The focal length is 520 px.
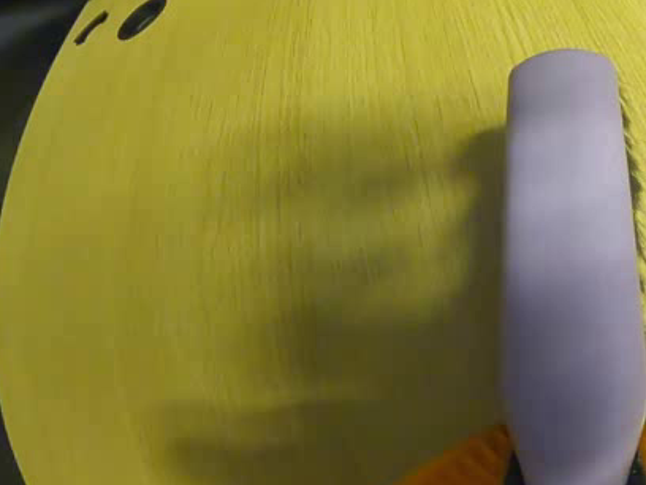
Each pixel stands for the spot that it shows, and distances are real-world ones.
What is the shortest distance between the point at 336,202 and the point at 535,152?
100 mm

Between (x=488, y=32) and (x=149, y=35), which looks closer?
(x=488, y=32)

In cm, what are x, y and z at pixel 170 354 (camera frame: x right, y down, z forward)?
(-7.7, 5.8, 22.9)

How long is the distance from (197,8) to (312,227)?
0.721 feet

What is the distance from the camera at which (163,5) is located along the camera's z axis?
0.344m

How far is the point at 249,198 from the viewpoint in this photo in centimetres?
23.2

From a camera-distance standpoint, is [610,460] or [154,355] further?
[154,355]

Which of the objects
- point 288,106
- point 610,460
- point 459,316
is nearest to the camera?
point 610,460

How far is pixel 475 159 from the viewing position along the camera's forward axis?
186 mm

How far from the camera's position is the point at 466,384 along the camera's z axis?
0.164 metres

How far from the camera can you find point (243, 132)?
246 millimetres

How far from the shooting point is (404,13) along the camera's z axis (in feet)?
0.740

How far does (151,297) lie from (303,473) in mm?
116

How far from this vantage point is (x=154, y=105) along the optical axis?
291mm

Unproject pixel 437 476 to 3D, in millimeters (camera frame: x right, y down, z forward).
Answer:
(21, 65, 112)

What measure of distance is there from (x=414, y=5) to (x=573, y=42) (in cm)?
8.6

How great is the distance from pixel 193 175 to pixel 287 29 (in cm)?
10.0

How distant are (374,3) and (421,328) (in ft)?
0.602

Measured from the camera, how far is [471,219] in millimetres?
180

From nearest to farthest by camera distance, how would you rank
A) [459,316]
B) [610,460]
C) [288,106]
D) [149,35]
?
[610,460] → [459,316] → [288,106] → [149,35]

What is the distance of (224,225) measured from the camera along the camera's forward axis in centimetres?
23.4

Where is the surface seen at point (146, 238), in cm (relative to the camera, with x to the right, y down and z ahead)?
(-9.5, 0.0, 25.7)
